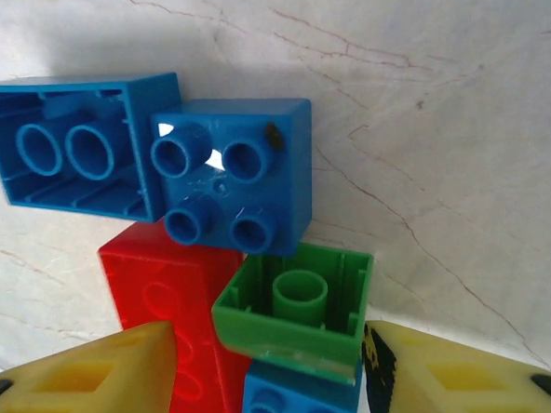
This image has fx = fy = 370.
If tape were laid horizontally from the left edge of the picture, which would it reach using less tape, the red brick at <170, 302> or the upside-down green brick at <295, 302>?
the red brick
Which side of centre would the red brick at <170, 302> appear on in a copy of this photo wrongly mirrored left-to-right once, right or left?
right
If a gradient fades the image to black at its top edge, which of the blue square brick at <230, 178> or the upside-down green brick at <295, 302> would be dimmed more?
the blue square brick
